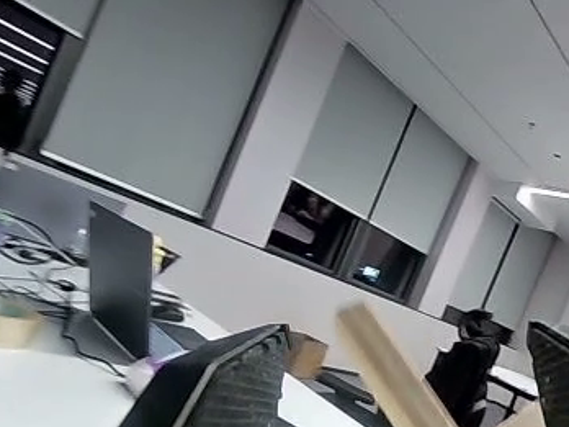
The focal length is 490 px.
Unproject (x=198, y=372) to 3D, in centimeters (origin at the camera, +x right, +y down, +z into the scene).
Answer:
(-1.2, 2.3, 7.2)

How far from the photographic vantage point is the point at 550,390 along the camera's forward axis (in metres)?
0.076

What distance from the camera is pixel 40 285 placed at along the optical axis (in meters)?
1.215

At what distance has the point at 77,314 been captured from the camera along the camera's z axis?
1.092 metres

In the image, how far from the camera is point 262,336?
0.092 meters

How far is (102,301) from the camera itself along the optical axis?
1.074m

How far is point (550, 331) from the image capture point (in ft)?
0.257

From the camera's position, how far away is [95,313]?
3.622 ft

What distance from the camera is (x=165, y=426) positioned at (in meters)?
0.063

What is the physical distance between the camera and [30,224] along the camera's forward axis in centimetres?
149.5
